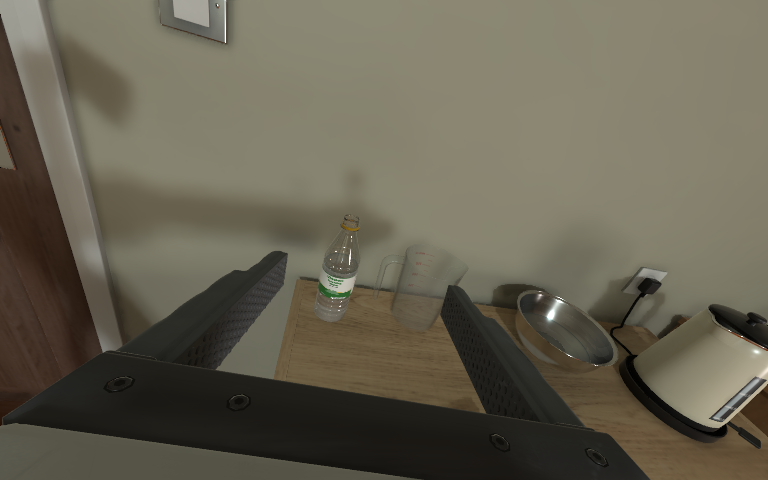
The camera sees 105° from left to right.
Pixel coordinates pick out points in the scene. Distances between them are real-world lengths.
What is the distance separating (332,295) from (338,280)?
0.036 metres

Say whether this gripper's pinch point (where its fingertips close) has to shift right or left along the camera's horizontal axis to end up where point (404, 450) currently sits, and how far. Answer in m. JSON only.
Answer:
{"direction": "right", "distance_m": 0.016}

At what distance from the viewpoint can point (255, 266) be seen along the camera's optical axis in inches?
6.41

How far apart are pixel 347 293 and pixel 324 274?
0.057m

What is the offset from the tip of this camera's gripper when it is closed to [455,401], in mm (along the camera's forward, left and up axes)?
(284, -131, -237)

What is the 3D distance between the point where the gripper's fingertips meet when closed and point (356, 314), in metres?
0.412

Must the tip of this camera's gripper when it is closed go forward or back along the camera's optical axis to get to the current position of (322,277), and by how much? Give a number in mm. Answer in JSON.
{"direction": "forward", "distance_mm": 314}

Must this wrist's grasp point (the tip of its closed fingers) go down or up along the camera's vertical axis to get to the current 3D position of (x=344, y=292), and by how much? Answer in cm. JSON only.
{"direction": "down", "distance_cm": 6.3}

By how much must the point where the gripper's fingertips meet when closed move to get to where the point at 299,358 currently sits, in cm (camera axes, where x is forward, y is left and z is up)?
(27.5, 12.6, -16.2)

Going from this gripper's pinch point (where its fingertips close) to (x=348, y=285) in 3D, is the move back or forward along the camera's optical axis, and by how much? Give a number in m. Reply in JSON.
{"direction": "forward", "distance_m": 0.317}

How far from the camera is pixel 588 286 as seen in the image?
776 millimetres

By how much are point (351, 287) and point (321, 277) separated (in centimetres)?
5.7

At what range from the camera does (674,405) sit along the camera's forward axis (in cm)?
56.3

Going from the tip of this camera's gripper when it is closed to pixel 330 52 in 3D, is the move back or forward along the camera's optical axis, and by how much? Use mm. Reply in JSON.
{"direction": "forward", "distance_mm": 244}

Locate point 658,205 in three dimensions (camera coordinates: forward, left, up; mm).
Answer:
(663, -618, 78)

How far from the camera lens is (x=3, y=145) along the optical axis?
467 millimetres

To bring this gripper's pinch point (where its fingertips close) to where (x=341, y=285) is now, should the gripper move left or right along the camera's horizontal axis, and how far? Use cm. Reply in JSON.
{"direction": "left", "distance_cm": 6.2}

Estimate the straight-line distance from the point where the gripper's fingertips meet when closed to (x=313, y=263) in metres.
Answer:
0.466

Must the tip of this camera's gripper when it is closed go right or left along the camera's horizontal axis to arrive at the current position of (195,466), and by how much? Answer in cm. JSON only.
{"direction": "left", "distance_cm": 1.9}

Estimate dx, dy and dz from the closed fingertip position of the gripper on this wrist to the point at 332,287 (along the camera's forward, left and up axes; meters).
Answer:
(0.309, 0.078, -0.052)
